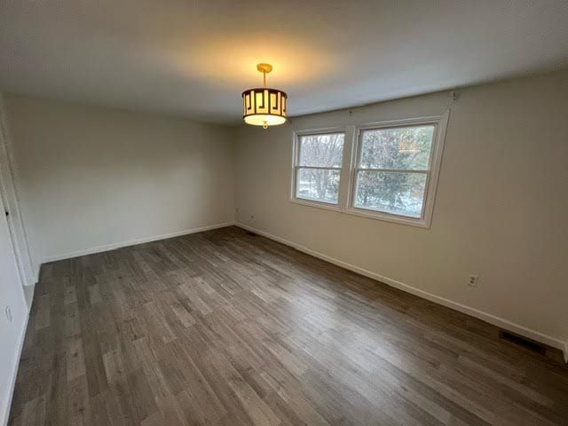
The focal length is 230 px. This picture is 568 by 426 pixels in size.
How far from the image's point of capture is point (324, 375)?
1709 mm

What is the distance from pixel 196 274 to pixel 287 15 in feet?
9.80

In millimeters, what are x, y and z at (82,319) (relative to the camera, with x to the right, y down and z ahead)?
(-1967, 1042, 2229)

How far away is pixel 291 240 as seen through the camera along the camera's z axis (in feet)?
14.2

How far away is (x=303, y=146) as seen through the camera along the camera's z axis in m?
3.99

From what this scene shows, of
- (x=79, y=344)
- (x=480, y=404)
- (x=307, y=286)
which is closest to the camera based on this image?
(x=480, y=404)

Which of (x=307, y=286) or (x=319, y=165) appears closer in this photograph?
(x=307, y=286)

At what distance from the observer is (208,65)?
1917 mm

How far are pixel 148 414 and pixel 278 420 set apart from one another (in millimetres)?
797

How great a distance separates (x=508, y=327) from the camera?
7.38 ft

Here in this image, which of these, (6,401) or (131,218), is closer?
(6,401)

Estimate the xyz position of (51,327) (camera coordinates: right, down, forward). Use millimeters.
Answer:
(-2148, 1064, 2117)

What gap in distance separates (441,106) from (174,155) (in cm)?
430

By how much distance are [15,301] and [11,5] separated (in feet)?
7.13

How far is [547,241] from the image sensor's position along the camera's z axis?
2.00 metres

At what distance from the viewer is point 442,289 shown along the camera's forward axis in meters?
2.62

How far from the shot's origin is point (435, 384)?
1.66m

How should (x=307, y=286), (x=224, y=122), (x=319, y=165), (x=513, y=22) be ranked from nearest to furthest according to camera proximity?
(x=513, y=22) → (x=307, y=286) → (x=319, y=165) → (x=224, y=122)

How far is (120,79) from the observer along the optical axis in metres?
2.29

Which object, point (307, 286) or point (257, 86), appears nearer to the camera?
point (257, 86)

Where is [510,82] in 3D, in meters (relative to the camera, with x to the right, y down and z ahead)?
(2.02, -1.16, 2.04)

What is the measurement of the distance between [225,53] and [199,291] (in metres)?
2.46

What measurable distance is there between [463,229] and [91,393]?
345 cm
